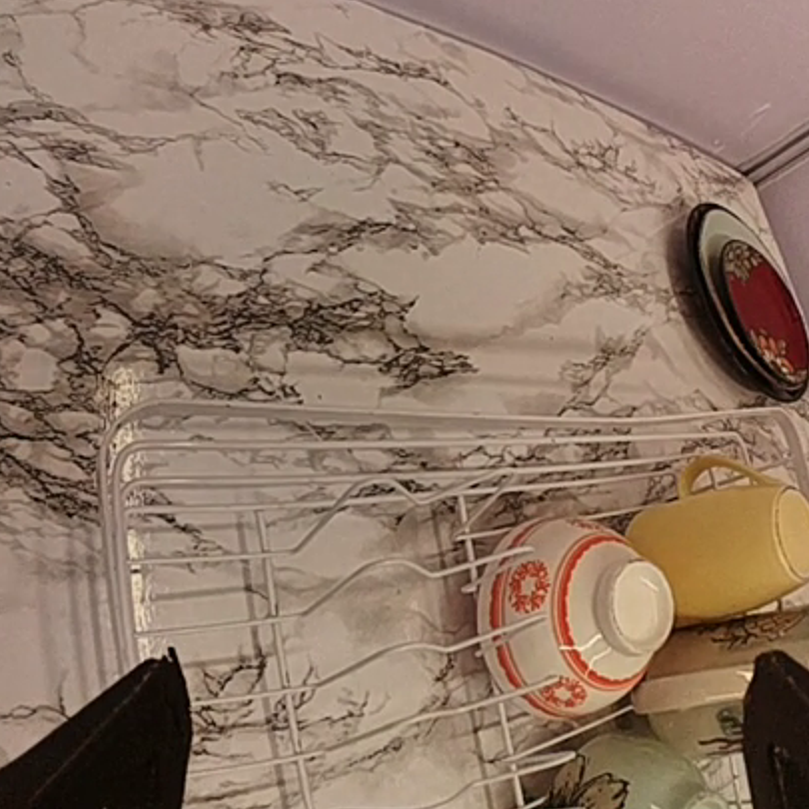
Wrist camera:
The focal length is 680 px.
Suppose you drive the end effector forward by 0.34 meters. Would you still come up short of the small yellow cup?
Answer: no
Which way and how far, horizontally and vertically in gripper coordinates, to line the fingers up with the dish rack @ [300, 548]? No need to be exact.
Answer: You'd move 0.07 meters to the left and 0.11 meters down.
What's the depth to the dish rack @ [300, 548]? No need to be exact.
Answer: Roughly 0.28 meters.
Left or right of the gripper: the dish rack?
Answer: Left, that's it.
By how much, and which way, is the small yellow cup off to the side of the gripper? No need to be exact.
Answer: About 0.15 meters to the right.
